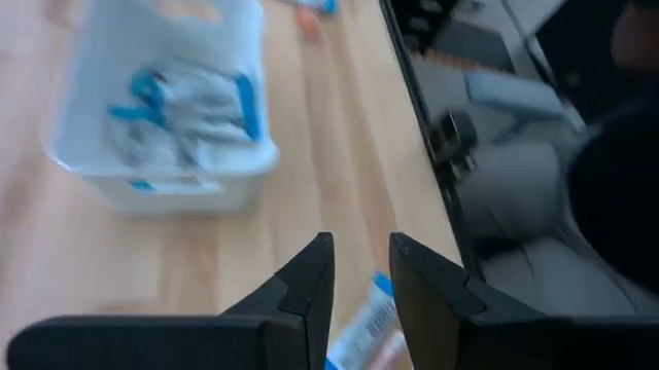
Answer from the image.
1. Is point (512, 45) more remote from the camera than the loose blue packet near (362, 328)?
Yes
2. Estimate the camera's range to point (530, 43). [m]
2.321
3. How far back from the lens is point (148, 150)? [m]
0.279
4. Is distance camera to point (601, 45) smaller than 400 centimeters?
Yes
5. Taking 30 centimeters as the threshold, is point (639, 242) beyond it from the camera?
Yes
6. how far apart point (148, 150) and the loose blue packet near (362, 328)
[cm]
23.0
